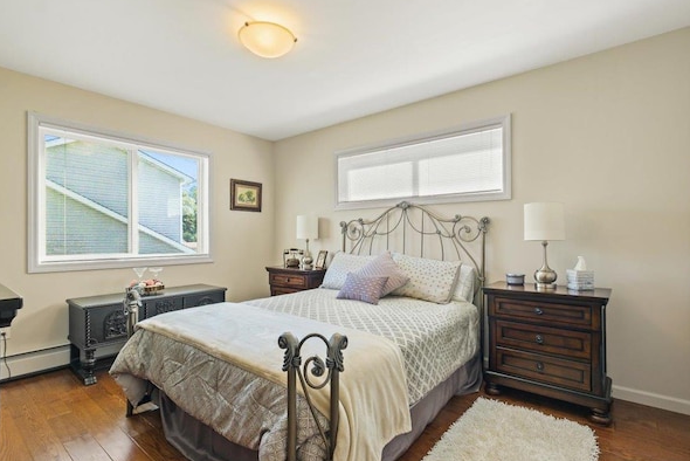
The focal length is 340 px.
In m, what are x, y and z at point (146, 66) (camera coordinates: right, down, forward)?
(-1.66, -1.37, 2.90)

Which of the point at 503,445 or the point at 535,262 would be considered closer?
the point at 503,445

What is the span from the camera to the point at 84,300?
10.4 ft

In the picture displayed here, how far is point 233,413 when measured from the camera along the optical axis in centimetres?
151

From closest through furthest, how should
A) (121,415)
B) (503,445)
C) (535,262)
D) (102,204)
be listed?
(503,445) < (121,415) < (535,262) < (102,204)

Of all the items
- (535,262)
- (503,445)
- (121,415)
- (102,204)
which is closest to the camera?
(503,445)

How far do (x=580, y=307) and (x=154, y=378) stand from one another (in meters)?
2.70

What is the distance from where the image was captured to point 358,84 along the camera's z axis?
325 centimetres

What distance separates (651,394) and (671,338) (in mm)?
432

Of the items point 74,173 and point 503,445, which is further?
point 74,173

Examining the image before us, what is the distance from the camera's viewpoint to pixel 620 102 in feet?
8.54

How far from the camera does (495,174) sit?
10.5 ft

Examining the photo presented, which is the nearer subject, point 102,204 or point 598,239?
point 598,239

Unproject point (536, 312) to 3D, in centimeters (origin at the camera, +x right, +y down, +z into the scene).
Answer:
(136, 59, 244)

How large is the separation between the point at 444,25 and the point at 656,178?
6.06 feet

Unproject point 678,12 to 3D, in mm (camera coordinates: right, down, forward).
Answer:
(2151, -1404, 2254)

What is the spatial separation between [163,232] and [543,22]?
4141mm

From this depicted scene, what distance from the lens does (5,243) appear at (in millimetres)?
2910

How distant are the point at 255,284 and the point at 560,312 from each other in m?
3.70

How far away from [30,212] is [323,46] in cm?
292

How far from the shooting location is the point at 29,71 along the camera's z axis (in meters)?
2.99

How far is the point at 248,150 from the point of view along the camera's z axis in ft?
15.8

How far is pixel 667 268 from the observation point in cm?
241
